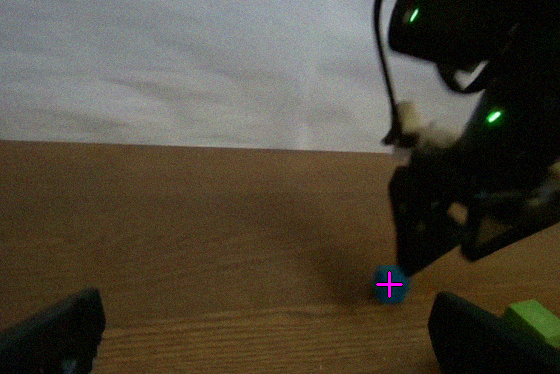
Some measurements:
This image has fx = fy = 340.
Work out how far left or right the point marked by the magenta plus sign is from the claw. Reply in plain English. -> From here, 11.9 cm to the right.
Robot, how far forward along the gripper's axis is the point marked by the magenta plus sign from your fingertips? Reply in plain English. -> 20.5 cm more.
